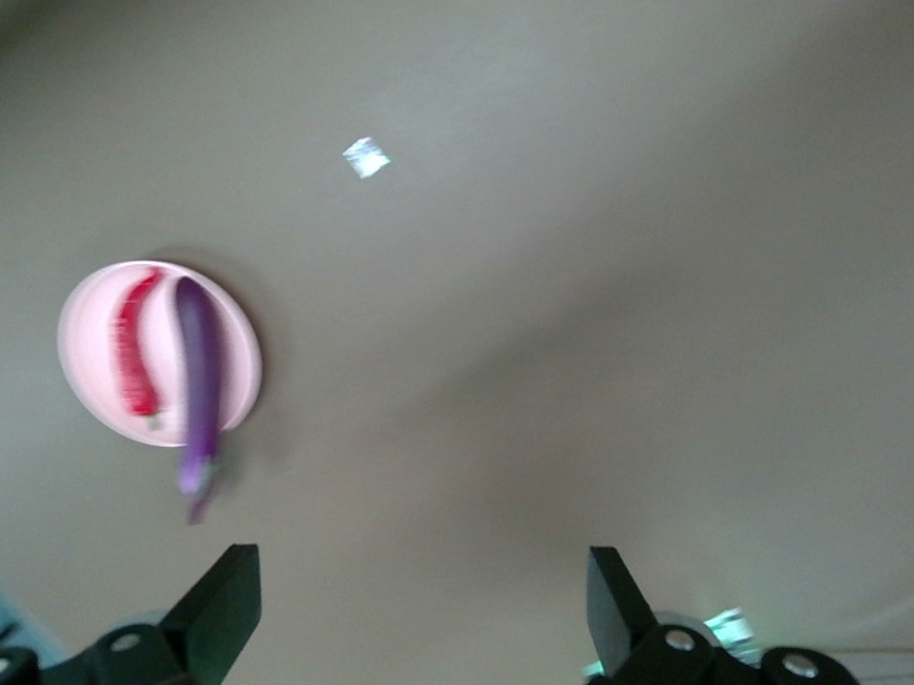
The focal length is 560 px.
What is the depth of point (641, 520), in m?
0.61
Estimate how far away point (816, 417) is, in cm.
56.2
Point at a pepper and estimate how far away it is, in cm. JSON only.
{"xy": [137, 391], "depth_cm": 56.9}
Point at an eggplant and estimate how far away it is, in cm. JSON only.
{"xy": [197, 317], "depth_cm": 53.0}
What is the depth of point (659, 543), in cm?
61.6
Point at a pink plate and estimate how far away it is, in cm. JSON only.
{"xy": [90, 310], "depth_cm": 56.1}
